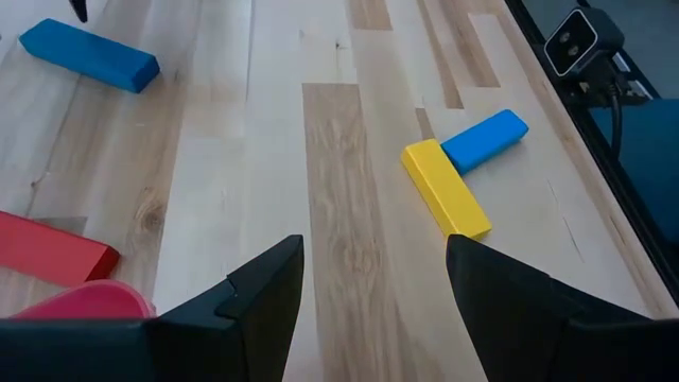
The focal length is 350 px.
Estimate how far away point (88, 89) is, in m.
0.247
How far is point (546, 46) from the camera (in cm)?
31.6
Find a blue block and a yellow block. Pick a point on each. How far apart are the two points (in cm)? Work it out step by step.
Blue block: at (79, 51), depth: about 24.4 cm
Yellow block: at (447, 194), depth: about 22.1 cm
Offset across the image: about 27.7 cm
Depth offset = 24.4 - 22.1 = 2.3 cm
Distance = sqrt(offset across the image^2 + depth offset^2) = sqrt(27.7^2 + 2.3^2) = 27.8 cm
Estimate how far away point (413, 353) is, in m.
0.185
